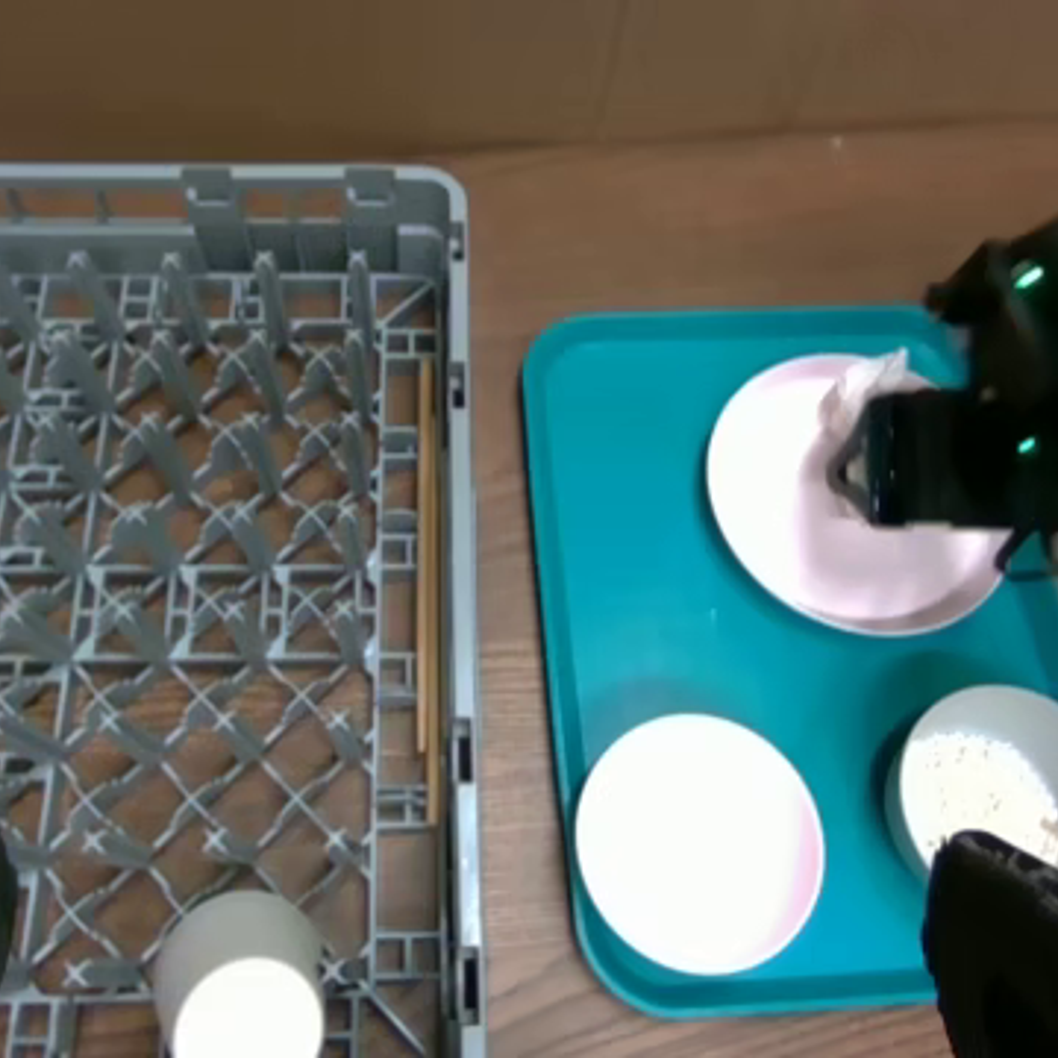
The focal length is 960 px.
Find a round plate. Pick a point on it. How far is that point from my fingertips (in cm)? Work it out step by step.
Where the fingertips would meet: pixel (464, 869), depth ~ 9.5 cm
Round plate: pixel (886, 583), depth ~ 55.6 cm
Forward = object depth - fingertip depth = 55.6 - 9.5 = 46.1 cm
Right of the fingertips ~ 24.1 cm
Down from the fingertips ~ -0.3 cm
Distance = sqrt(forward**2 + right**2 + down**2) = sqrt(46.1**2 + 24.1**2 + (-0.3)**2) = 52.0 cm
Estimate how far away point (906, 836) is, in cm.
48.0
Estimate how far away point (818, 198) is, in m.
0.686
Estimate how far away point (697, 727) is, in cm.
47.7
